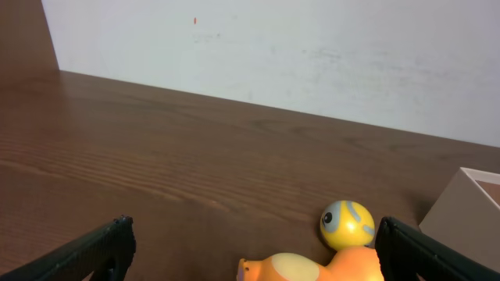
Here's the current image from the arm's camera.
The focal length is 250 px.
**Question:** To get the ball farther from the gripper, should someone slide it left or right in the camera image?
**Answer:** right

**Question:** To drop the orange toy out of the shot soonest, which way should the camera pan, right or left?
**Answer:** left

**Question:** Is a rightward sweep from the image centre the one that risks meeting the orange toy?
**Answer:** yes

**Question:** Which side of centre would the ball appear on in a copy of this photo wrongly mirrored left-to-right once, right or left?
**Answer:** left

